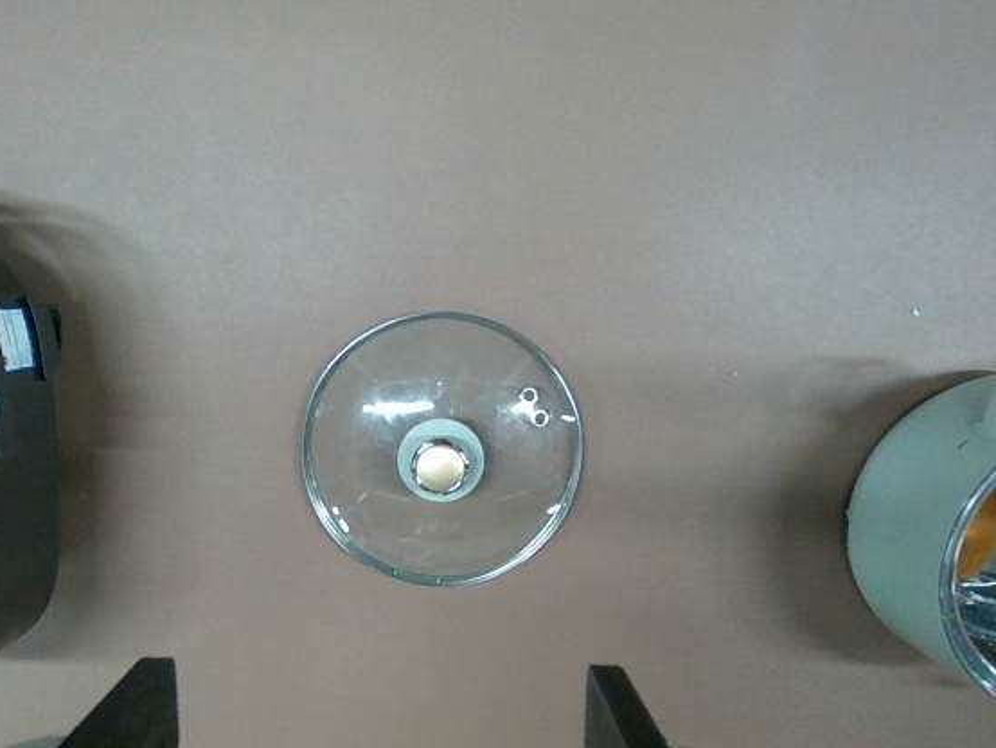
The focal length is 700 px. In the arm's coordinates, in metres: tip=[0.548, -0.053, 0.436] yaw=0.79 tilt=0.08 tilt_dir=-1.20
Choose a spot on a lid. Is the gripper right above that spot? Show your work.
Lid: pixel (444, 470)
Going straight down, the gripper lands at: (430, 435)
Gap right in the picture ≈ 0.012 m
Gap up in the picture ≈ -0.025 m
Picture right, in the arm's axes = (cos(yaw), sin(yaw)) = (cos(0.79), sin(0.79)) = (0.704, 0.710)
Picture up, in the arm's axes = (-sin(yaw), cos(yaw)) = (-0.710, 0.704)
Move = gap right × picture right + gap up × picture up = 0.012 × (0.704, 0.710) + (-0.025) × (-0.710, 0.704) = (0.026, -0.009) m
Target = tip + move = (0.548, -0.053) + (0.026, -0.009) = (0.574, -0.062) m
Distance to move = √(0.026² + (-0.009)²) = 0.028 m
Lined up (within 0.02 m)? 0.028 ≥ 0.02, so no
